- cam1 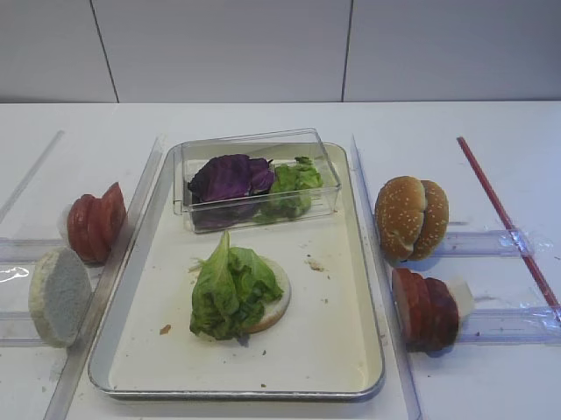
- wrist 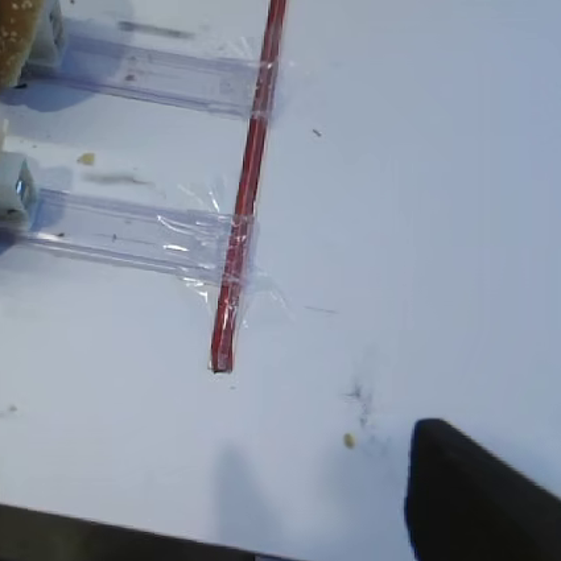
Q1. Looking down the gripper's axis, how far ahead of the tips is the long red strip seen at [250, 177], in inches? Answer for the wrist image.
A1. 10.2 inches

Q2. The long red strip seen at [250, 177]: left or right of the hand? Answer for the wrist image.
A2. right

